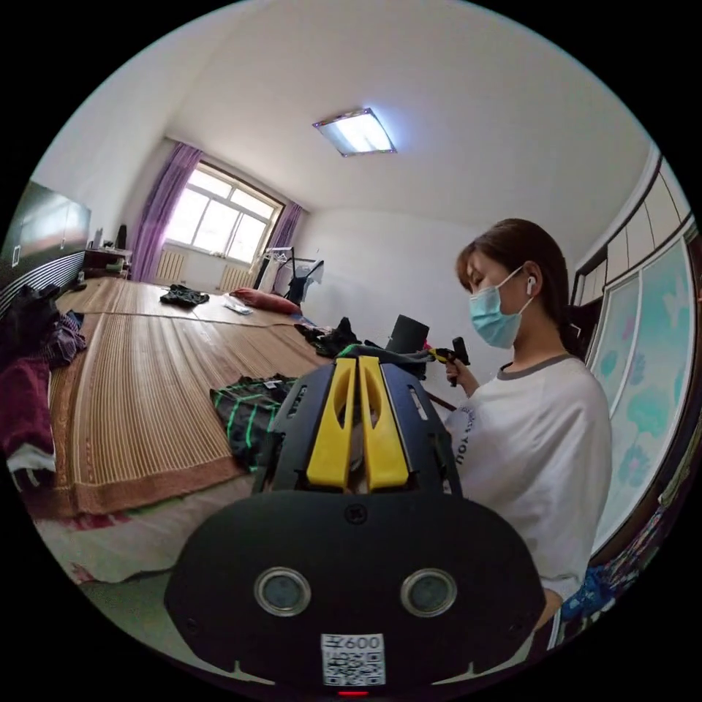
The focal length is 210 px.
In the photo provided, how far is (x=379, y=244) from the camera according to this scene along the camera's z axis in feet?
14.519

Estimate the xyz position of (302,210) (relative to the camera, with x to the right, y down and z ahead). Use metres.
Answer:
(-1.659, -4.744, 5.551)

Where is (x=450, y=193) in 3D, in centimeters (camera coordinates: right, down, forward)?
(178.9, -302.7, 284.4)

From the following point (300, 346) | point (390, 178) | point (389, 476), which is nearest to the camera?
point (389, 476)

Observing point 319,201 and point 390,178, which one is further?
point 319,201

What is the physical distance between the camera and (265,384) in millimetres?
845

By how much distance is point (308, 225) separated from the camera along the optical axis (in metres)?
5.548

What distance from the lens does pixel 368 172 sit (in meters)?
3.118

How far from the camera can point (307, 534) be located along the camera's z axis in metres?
0.041

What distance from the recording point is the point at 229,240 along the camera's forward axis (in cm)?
454.2

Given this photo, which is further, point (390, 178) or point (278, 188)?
point (278, 188)

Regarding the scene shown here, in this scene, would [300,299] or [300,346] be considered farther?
[300,299]

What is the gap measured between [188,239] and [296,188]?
121.58 inches

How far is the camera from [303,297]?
4.563 meters

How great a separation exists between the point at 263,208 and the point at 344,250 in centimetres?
298.8

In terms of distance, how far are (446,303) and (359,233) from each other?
282.7 cm

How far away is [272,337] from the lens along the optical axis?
1.668 metres

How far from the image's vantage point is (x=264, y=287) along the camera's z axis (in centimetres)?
430.6

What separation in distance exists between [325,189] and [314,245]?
1.639m

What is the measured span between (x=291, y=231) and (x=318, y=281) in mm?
2558

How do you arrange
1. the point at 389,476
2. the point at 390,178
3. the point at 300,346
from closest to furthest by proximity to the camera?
the point at 389,476, the point at 300,346, the point at 390,178

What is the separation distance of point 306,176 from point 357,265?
8.417ft

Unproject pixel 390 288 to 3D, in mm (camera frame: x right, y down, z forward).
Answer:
(802, -1503, 4294)
